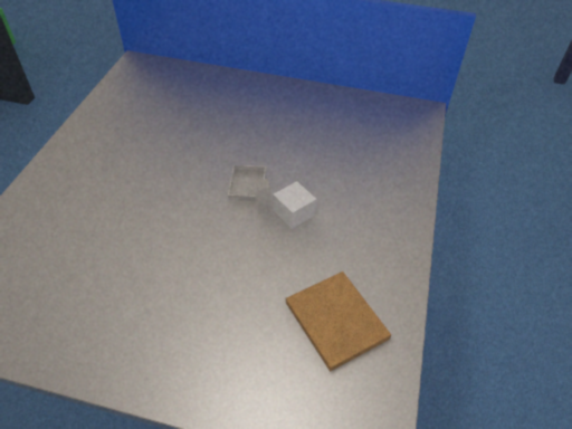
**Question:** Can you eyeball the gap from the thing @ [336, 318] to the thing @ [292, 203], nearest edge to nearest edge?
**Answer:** 7.3 inches

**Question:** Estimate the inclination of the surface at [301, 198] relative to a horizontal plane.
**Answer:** 0°

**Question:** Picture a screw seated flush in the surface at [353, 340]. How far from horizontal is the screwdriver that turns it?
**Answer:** 90°

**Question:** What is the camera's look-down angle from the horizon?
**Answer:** 49°

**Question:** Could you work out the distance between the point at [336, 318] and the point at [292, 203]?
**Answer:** 12.7 inches

